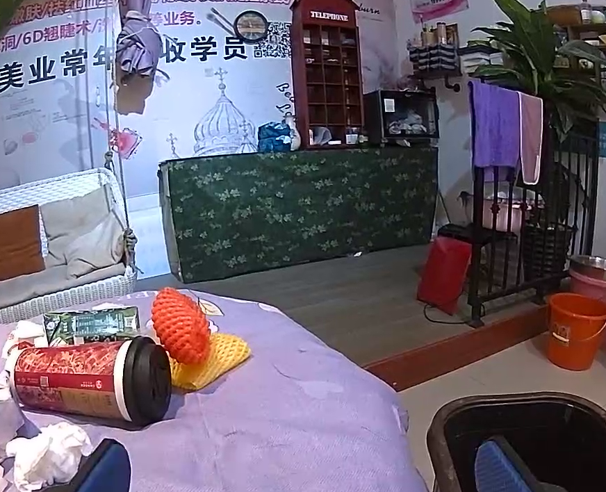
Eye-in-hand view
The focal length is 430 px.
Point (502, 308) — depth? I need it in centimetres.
178.0 cm
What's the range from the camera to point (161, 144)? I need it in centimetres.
269.0 cm
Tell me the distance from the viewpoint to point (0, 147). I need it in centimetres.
220.9 cm
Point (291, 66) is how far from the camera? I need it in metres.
2.950 m
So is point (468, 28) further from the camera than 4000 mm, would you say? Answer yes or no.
no
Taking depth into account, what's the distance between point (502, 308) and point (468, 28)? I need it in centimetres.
200.5 cm
